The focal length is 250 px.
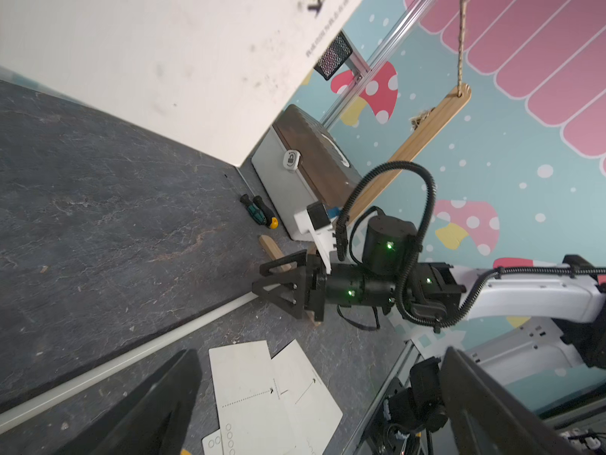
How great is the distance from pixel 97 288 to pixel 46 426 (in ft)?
0.43

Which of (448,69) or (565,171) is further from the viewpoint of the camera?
(448,69)

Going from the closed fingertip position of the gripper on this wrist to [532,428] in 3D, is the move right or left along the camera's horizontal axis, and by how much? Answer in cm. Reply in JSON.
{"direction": "right", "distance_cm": 4.9}

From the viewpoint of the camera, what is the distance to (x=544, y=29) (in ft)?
1.95

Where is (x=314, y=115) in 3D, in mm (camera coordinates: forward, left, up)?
(912, -47, 380)

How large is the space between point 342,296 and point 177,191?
0.38m

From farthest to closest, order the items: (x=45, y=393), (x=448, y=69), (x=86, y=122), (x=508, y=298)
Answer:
(x=448, y=69) > (x=86, y=122) > (x=508, y=298) > (x=45, y=393)

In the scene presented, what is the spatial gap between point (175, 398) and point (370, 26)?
944 mm

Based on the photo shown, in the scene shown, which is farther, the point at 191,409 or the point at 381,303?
the point at 381,303

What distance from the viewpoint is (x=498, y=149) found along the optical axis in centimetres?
65.0

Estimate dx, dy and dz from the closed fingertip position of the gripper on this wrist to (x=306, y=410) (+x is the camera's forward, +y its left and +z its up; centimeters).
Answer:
(30.5, -0.2, -21.8)

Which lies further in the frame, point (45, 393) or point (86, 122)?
point (86, 122)

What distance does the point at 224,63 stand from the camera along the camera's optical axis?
0.10 metres

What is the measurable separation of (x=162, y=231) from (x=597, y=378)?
96.8 cm

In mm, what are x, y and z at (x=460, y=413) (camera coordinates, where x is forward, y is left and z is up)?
(82, -52, -57)

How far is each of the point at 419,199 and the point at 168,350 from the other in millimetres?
726

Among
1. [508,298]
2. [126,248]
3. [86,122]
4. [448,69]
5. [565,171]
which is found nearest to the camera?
[508,298]

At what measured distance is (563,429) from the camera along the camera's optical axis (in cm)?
55.9

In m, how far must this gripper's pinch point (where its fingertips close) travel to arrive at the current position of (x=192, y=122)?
0.10

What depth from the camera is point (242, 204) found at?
640 mm

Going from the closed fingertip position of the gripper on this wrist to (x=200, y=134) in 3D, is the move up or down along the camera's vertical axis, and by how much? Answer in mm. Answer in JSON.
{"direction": "up", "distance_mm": 86}

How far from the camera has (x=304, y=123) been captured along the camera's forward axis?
0.69 m

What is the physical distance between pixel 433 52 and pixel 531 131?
0.36m

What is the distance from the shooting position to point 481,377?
7.6 centimetres

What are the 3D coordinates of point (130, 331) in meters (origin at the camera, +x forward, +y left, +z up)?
(0.320, 0.205, -0.116)

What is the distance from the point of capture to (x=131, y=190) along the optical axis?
0.45 metres

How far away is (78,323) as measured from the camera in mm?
293
